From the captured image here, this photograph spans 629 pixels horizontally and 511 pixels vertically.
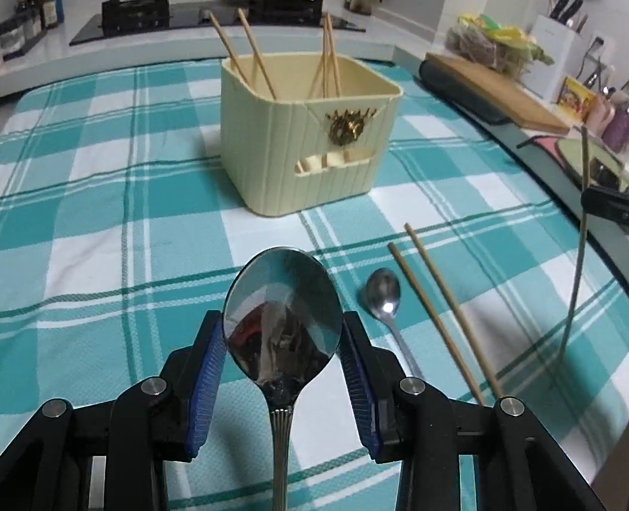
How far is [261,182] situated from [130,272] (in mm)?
145

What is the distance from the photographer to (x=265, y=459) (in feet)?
0.65

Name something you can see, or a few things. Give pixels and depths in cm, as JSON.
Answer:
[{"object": "big spoon", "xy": [282, 338], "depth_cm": 10.8}]

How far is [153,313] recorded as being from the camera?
0.25 metres

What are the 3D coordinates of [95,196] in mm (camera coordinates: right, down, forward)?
(-236, -62, 315)

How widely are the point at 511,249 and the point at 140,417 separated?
43.0 centimetres

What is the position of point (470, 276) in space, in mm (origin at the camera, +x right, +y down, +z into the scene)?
(167, 24, 340)

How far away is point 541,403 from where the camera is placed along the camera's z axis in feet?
0.82

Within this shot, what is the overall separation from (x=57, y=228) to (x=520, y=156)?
709 millimetres

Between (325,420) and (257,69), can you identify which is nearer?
(325,420)

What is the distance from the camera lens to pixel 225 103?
0.32 m

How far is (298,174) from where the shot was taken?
31.7cm

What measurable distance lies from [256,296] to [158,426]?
0.06 m

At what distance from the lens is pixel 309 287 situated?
0.366ft

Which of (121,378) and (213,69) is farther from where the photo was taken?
(213,69)

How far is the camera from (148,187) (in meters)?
0.34

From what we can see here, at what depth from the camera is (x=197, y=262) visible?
0.29 metres

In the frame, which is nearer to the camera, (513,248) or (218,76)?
(513,248)
